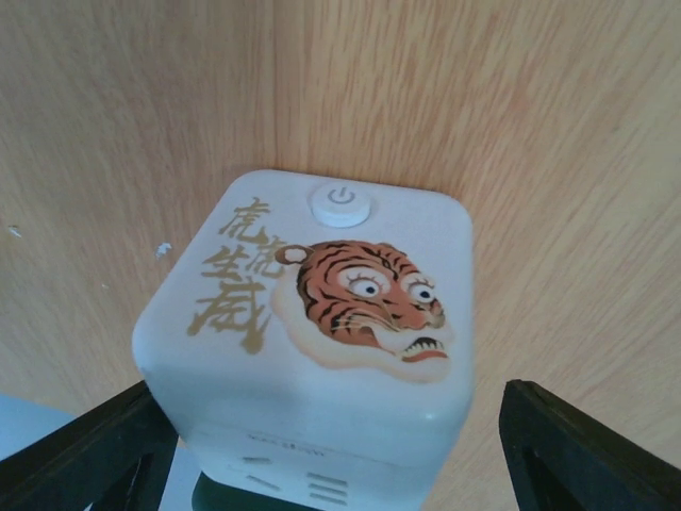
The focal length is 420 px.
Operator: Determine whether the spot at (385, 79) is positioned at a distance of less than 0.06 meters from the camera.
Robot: no
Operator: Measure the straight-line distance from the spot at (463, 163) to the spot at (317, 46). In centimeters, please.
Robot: 3.9 centimeters
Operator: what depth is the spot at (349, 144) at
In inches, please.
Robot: 3.7 inches
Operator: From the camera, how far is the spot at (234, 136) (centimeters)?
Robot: 10.0 centimeters
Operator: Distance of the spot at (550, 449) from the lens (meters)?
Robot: 0.072 meters
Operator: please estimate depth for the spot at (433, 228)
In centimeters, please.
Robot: 8.5 centimeters
